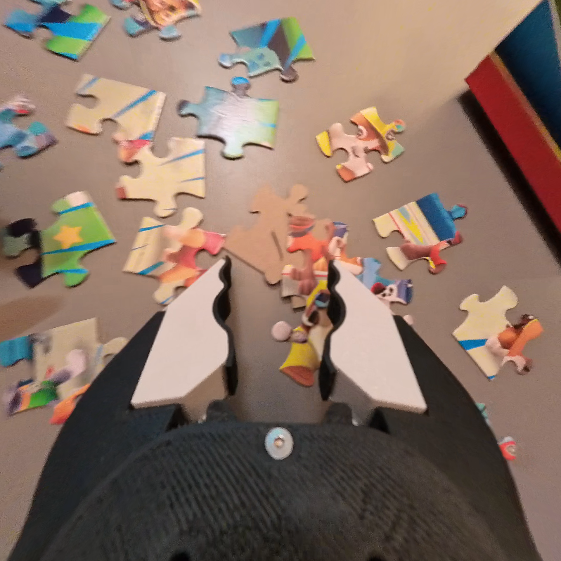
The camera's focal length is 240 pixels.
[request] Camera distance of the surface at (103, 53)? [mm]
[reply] The camera is 180 mm from the surface at (103, 53).
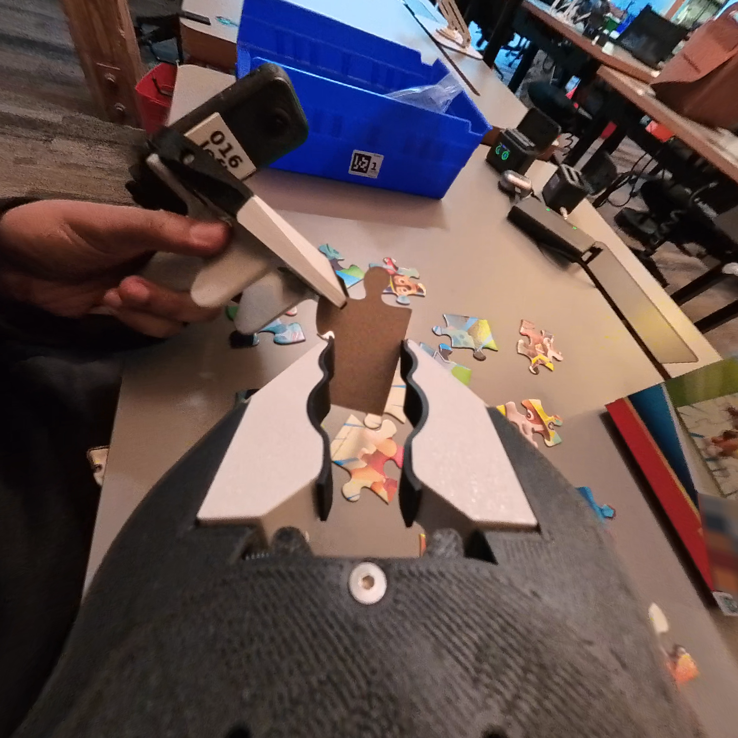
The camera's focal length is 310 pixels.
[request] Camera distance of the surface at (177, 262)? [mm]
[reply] The camera is 182 mm from the surface at (177, 262).
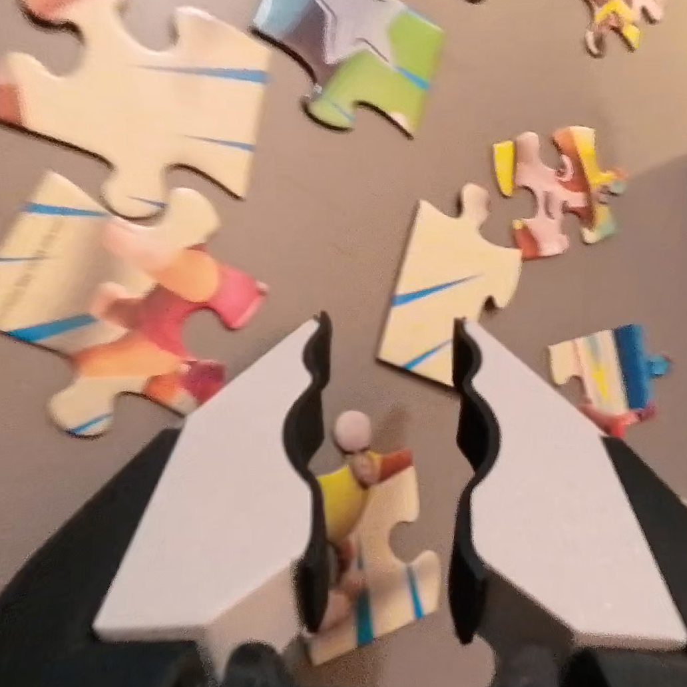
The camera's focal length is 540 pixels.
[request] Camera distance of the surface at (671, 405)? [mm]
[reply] The camera is 238 mm from the surface at (671, 405).
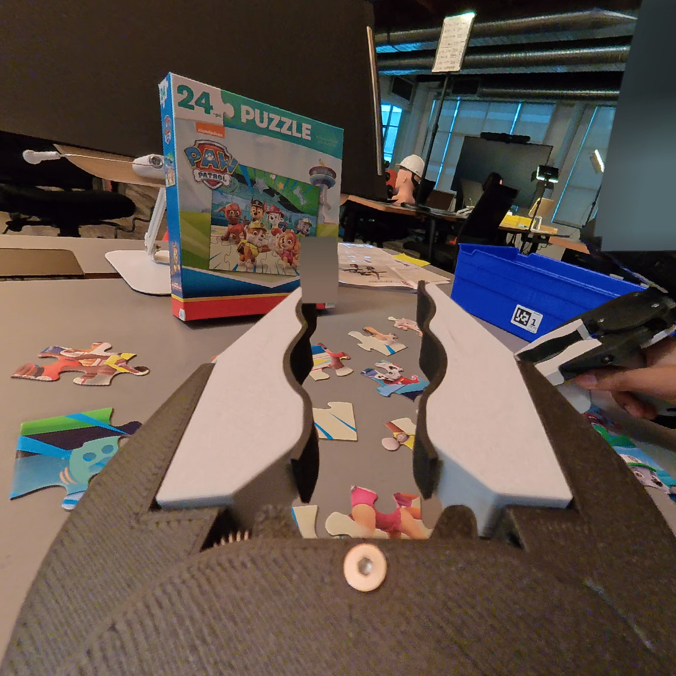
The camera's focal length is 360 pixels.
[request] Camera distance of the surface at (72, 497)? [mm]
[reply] The camera is 192 mm from the surface at (72, 497).
